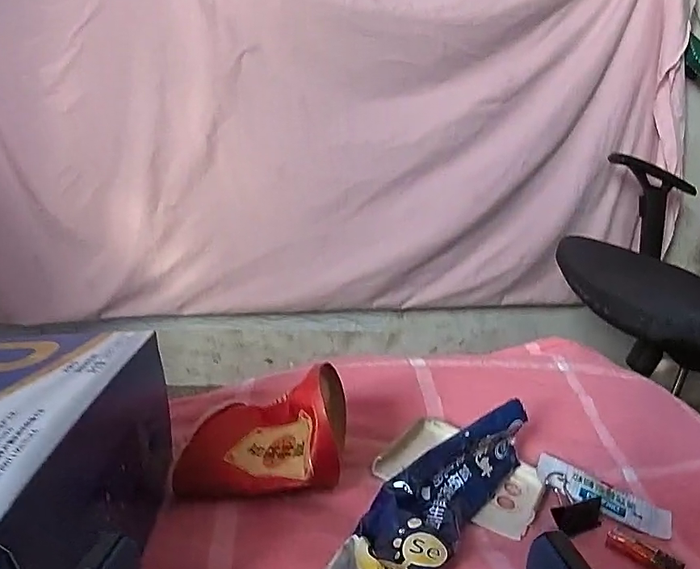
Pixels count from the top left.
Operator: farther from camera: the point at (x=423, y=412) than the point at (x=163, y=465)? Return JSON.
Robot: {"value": true}
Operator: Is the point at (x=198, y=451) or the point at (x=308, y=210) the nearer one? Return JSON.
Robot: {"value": "point at (x=198, y=451)"}
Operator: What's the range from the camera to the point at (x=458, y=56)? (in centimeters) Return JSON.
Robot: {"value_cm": 101.1}
